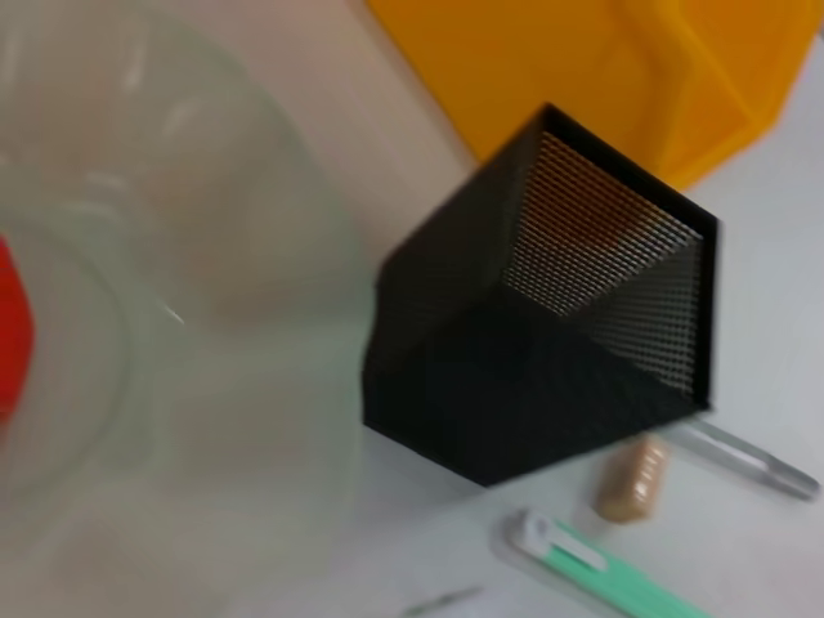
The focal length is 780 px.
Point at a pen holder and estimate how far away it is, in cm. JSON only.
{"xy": [542, 309], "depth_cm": 20.3}
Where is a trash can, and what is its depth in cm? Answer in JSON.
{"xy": [605, 65], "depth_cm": 29.7}
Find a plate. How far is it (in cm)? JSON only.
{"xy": [193, 322], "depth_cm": 27.0}
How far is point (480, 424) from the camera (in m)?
0.261
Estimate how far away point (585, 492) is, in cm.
32.5
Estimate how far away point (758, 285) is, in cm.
43.7
